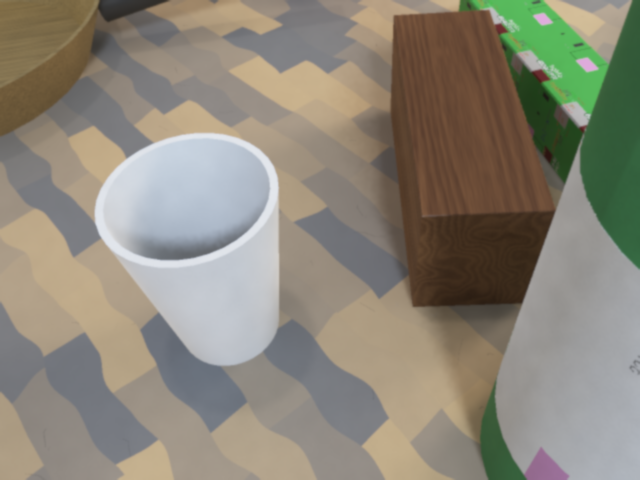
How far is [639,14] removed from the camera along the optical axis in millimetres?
103

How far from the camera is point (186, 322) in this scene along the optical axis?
0.243 meters

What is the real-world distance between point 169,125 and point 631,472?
32.8cm

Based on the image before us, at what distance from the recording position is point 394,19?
1.097 feet

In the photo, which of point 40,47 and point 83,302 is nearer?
point 83,302

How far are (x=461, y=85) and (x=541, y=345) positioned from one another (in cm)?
16.7

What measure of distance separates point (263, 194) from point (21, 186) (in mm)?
200

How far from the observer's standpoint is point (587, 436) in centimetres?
15.8

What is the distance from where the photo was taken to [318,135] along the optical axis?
379mm

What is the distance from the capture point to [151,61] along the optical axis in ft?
1.451

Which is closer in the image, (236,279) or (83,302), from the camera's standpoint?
(236,279)

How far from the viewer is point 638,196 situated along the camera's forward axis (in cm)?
10.9

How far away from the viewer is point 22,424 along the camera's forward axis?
0.269 meters

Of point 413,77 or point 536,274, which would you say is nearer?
point 536,274

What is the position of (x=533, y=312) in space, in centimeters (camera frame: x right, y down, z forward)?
(6.0, 2.0, 16.9)

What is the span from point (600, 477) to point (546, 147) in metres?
0.225

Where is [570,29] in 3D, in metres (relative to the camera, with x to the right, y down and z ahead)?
(0.153, -0.128, 0.367)
